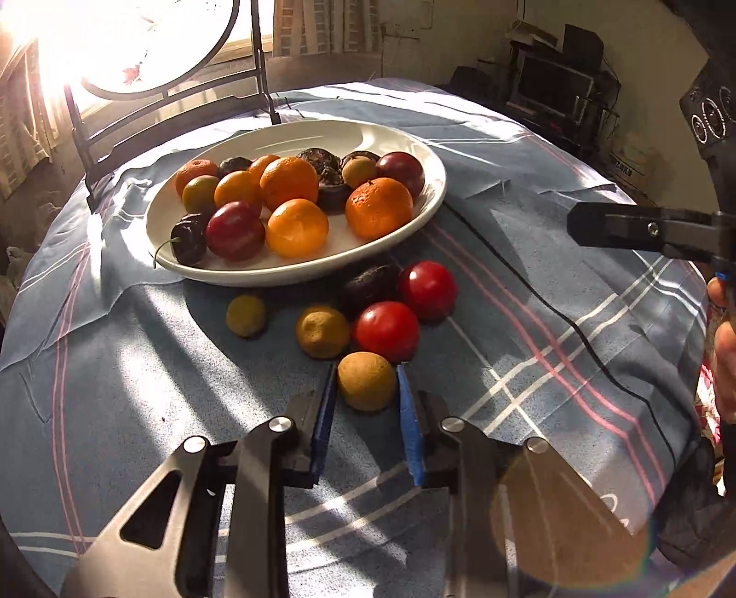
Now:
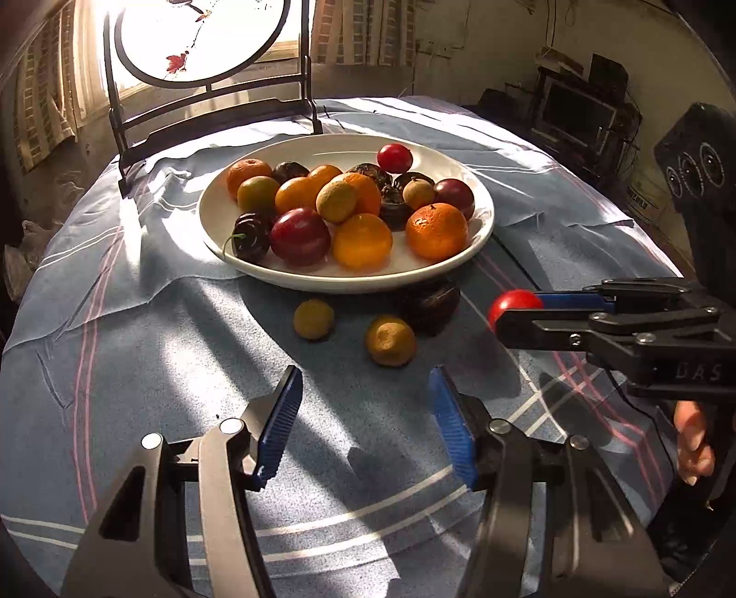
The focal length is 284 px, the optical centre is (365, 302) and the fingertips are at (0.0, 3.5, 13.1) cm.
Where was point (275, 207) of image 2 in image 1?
[215, 204]
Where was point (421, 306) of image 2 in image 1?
[348, 289]
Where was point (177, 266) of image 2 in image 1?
[129, 275]
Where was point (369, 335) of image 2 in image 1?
[297, 327]
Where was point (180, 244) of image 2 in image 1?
[134, 253]
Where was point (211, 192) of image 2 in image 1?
[160, 197]
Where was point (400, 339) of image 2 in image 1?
[329, 328]
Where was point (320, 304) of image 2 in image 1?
[250, 299]
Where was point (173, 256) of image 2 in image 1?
[126, 266]
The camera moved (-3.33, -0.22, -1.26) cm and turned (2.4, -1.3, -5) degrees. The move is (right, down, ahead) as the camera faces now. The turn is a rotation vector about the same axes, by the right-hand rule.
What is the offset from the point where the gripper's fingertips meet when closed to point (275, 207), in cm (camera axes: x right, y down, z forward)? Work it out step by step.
Same point in image 1: (215, 204)
Lens distortion: too large to triangulate
Depth ≈ 19.6 cm
Right of the camera ≈ -6.7 cm
Down from the camera ≈ -7.1 cm
From the fingertips = (right, down, depth) − fingertips = (-6.7, -7.1, 19.6) − (0.0, 3.5, 13.1) = (-6.7, -10.6, 6.5) cm
Between the fingers? no
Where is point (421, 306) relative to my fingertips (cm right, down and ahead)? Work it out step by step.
Same point in image 1: (348, 289)
Lens distortion: small
Without the rotation = (348, 289) rotated by (-2.4, 1.3, 5) degrees = (355, 300)
Parallax in x = 355 − 421 = -66 px
Pixels from centre = 355 − 365 = -10 px
Depth = (focal length × move right − pixels from centre × move ahead) / parallax = (284 × (-3.33) − (-10) × (-1.26)) / (-66) = (-945.72 − 12.6) / (-66) = -958.32 / (-66) = 14.5 cm
Right of the camera = (x − centre x) × depth / focal length = (421 − 365) × 14.5 / 284 = 2.9 cm
Down from the camera = (y − centre y) × depth / focal length = (306 − 302) × 14.5 / 284 = 0.2 cm
From the fingertips = (right, down, depth) − fingertips = (2.9, 0.2, 14.5) − (0.0, 3.5, 13.1) = (2.9, -3.3, 1.4) cm
Between the fingers? no
